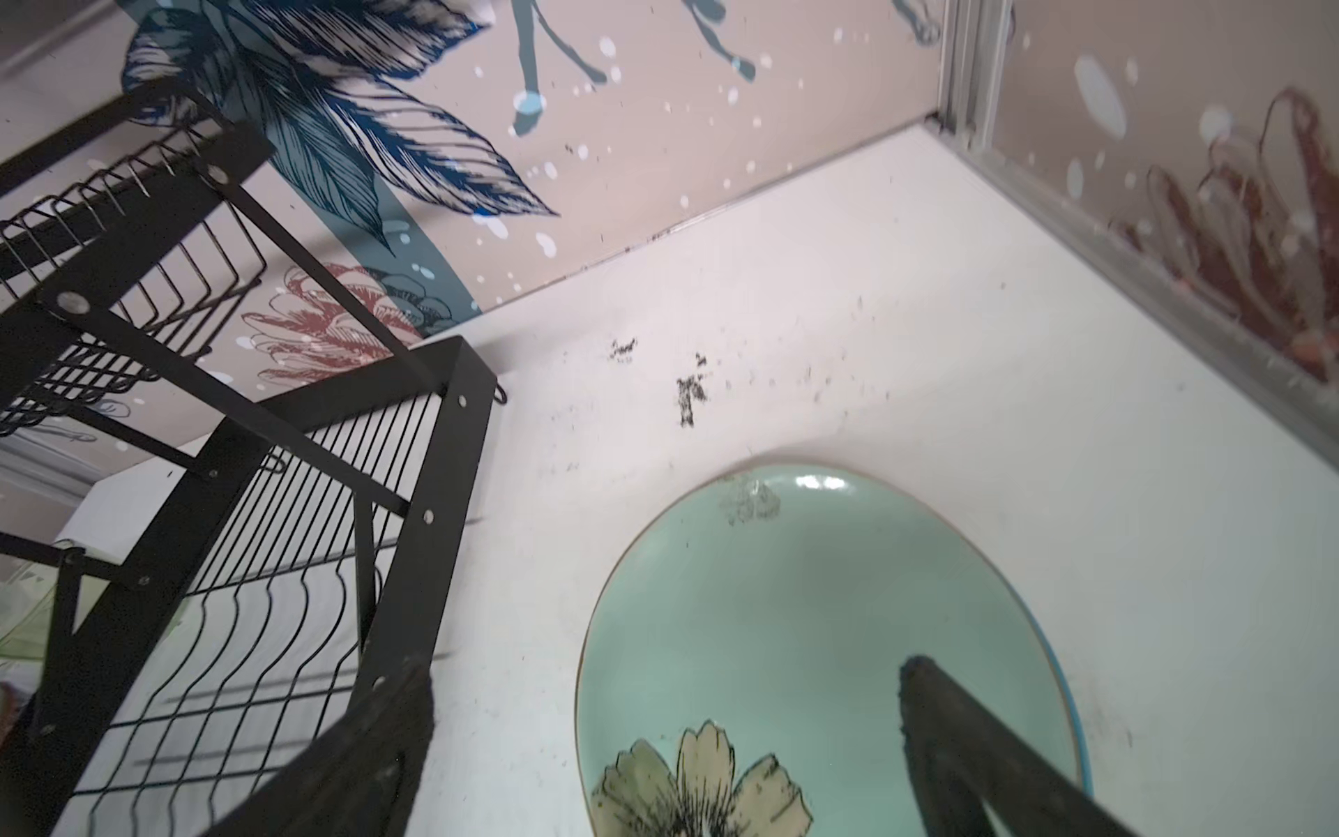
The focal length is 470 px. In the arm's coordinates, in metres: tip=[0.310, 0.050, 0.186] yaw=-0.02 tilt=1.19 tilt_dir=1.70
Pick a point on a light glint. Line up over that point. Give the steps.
Light glint: at (835, 485)
Where the gripper would land: (787, 761)
Error right in the picture ≈ 0.049 m
Error up in the picture ≈ 0.119 m
Picture right, in the arm's axes = (cos(yaw), sin(yaw)) = (cos(-0.02), sin(-0.02)) = (1.000, -0.020)
Picture up, in the arm's axes = (-sin(yaw), cos(yaw)) = (0.020, 1.000)
Move = error right × picture right + error up × picture up = 0.049 × (1.000, -0.020) + 0.119 × (0.020, 1.000) = (0.051, 0.118) m
Goal = tip + move = (0.310, 0.050) + (0.051, 0.118) = (0.361, 0.168) m
Distance to move = √(0.051² + 0.118²) = 0.129 m
Lined up before the move (within 0.02 m)? 0.129 ≥ 0.02, so no
